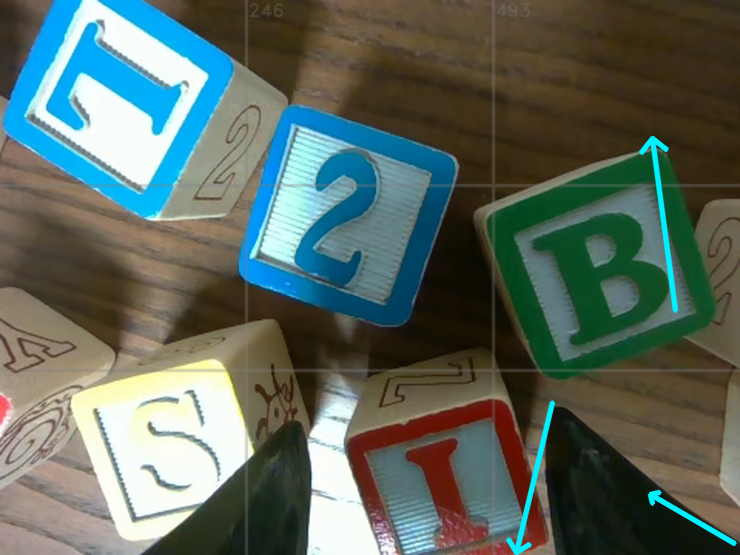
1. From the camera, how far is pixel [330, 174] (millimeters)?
81
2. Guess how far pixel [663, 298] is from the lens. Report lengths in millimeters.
76
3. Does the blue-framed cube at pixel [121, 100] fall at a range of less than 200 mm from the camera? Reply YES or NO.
YES
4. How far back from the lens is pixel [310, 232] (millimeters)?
82
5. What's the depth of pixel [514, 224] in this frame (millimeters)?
78
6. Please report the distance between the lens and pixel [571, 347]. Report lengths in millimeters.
80
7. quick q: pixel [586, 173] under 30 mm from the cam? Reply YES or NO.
NO
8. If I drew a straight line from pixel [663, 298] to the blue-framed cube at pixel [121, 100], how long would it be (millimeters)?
93
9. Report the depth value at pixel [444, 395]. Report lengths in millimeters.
90
